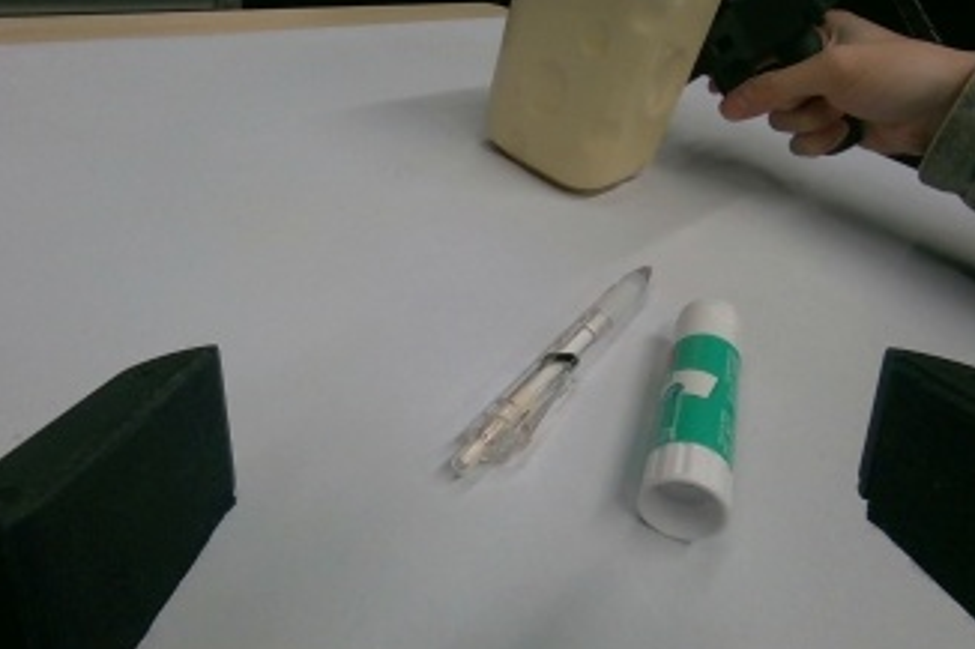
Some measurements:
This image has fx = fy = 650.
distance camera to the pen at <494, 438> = 7.7 in.
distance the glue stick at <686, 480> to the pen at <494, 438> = 2.2 in.
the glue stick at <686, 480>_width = 0.9 in.
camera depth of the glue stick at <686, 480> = 7.0 in.
